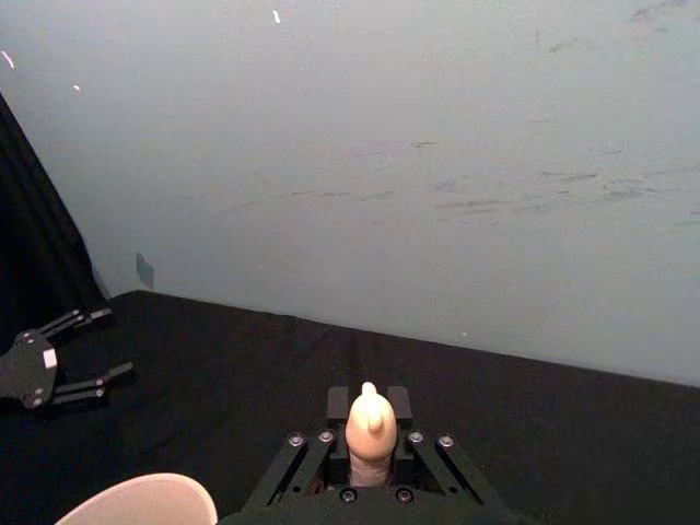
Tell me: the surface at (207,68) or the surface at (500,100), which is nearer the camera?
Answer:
the surface at (500,100)
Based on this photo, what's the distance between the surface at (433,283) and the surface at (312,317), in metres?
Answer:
0.203 metres
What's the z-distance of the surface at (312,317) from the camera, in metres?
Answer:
0.595 metres
